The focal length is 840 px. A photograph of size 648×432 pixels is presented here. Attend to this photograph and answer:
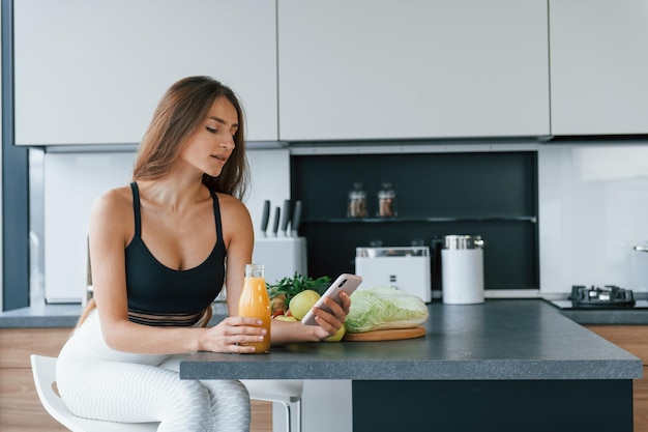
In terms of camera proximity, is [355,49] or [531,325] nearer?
[531,325]

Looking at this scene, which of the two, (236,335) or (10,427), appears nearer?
(236,335)

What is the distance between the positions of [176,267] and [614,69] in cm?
201

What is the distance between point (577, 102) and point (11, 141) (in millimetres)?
2286

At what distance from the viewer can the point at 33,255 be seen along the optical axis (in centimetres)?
372

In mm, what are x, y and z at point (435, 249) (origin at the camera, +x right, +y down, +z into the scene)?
(468, 139, 3531)

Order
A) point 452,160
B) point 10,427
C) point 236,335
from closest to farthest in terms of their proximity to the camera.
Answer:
1. point 236,335
2. point 10,427
3. point 452,160

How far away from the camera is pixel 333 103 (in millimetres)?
3271

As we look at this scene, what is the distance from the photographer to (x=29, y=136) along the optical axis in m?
3.35

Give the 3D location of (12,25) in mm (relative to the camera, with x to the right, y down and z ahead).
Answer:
(-1240, -759, 3344)

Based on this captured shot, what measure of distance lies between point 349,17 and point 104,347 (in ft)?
5.89

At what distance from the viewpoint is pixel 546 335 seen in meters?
1.99

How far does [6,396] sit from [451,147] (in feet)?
6.67

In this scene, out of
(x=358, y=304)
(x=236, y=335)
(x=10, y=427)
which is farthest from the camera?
(x=10, y=427)

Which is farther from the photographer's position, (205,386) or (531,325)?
(531,325)

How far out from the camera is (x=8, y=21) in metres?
3.75

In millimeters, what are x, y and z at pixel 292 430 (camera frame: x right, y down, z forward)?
(-111, 753, 2947)

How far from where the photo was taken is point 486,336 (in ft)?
6.56

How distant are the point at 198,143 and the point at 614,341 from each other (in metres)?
1.76

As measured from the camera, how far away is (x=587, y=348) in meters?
1.70

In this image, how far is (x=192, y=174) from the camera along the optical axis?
2117 millimetres

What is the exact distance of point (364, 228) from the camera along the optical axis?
12.3 ft

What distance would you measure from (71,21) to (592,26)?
2.03m
